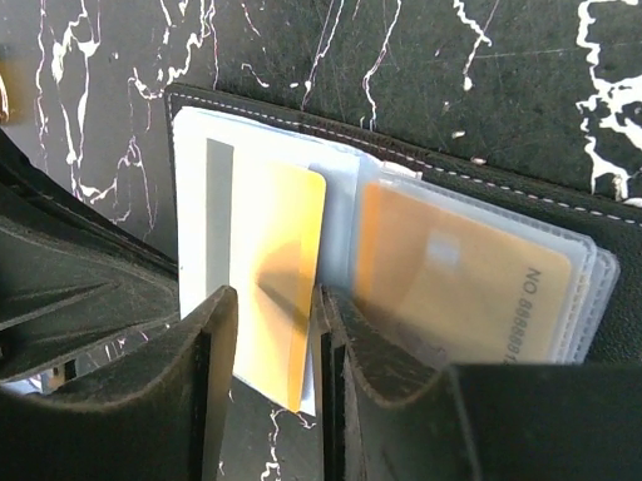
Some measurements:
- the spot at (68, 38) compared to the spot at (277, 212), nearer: the spot at (277, 212)
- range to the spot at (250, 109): 0.15 metres
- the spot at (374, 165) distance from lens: 0.13 metres
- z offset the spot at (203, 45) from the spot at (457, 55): 0.05 metres
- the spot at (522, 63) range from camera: 0.10 metres
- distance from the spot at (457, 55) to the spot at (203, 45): 0.09 metres
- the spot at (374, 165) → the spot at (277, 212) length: 0.03 metres
